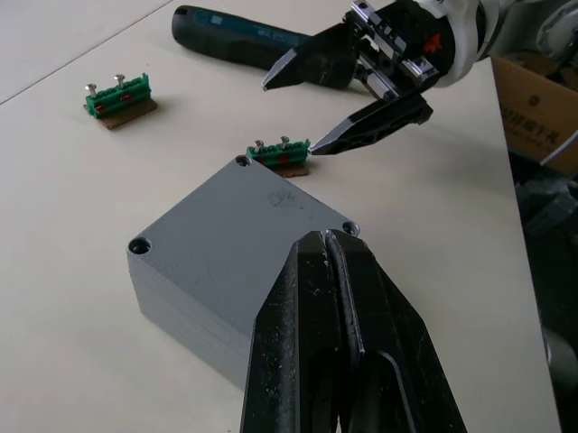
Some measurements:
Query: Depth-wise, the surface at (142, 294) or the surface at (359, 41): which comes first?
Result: surface at (142, 294)
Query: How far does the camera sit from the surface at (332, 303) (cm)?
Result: 6.5
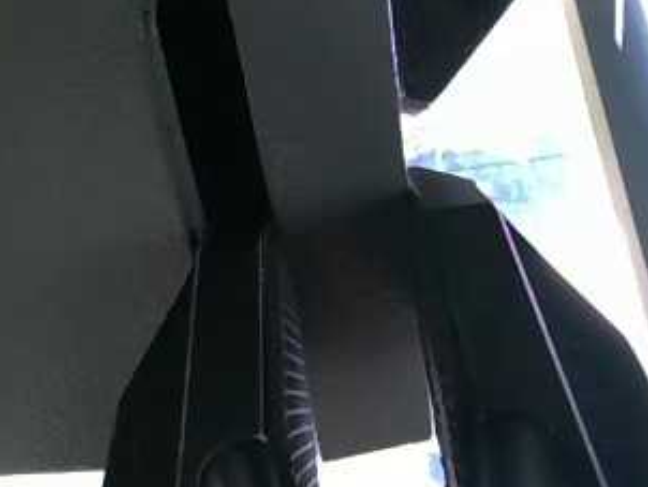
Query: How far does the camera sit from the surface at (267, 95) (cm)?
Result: 8.1
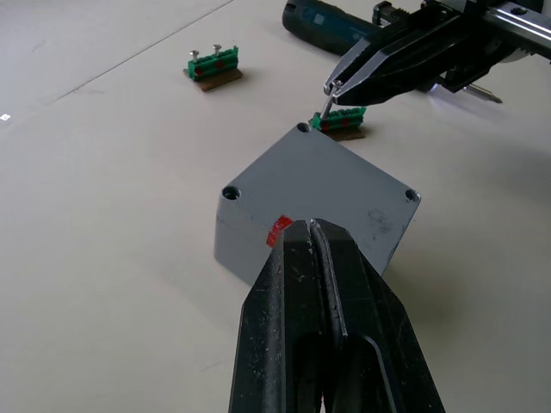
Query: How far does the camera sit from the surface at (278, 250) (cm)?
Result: 7.7
